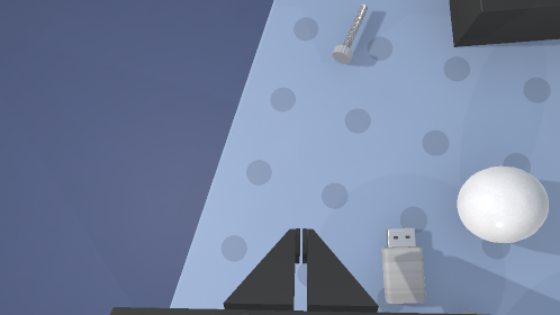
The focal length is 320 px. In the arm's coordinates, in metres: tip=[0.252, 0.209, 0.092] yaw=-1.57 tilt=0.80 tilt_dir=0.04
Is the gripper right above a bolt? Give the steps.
Bolt: at (343, 51)
Going straight down, the gripper lands at: (303, 232)
Offset right in the image: about 0.022 m
Offset up in the image: about 0.106 m
Image right, in the arm's axes = (cos(yaw), sin(yaw)) = (cos(-1.57), sin(-1.57)) = (0.001, -1.000)
Image up, in the arm's axes = (-sin(yaw), cos(yaw)) = (1.000, 0.001)
Move = offset right * image right + offset up * image up = 0.022 * (0.001, -1.000) + 0.106 * (1.000, 0.001) = (0.106, -0.022) m
Goal = tip + move = (0.252, 0.209) + (0.106, -0.022) = (0.358, 0.187) m
Length of the move = sqrt(0.106^2 + (-0.022)^2) = 0.108 m
Lined up (within 0.02 m)? 0.108 >= 0.02, so no
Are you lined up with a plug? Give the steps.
Plug: at (403, 268)
Going straight down, the gripper lands at: (303, 232)
Offset right in the image: about 0.056 m
Offset up in the image: about -0.019 m
Image right, in the arm's axes = (cos(yaw), sin(yaw)) = (cos(-1.57), sin(-1.57)) = (0.001, -1.000)
Image up, in the arm's axes = (-sin(yaw), cos(yaw)) = (1.000, 0.001)
Move = offset right * image right + offset up * image up = 0.056 * (0.001, -1.000) + (-0.019) * (1.000, 0.001) = (-0.019, -0.056) m
Goal = tip + move = (0.252, 0.209) + (-0.019, -0.056) = (0.233, 0.153) m
Length of the move = sqrt((-0.019)^2 + (-0.056)^2) = 0.059 m
Lined up (within 0.02 m)? 0.059 >= 0.02, so no
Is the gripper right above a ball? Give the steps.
Ball: at (503, 204)
Going straight down, the gripper lands at: (303, 232)
Offset right in the image: about 0.094 m
Offset up in the image: about 0.015 m
Image right, in the arm's axes = (cos(yaw), sin(yaw)) = (cos(-1.57), sin(-1.57)) = (0.001, -1.000)
Image up, in the arm's axes = (-sin(yaw), cos(yaw)) = (1.000, 0.001)
Move = offset right * image right + offset up * image up = 0.094 * (0.001, -1.000) + 0.015 * (1.000, 0.001) = (0.015, -0.094) m
Goal = tip + move = (0.252, 0.209) + (0.015, -0.094) = (0.267, 0.115) m
Length of the move = sqrt(0.015^2 + (-0.094)^2) = 0.095 m
Lined up (within 0.02 m)? 0.095 >= 0.02, so no
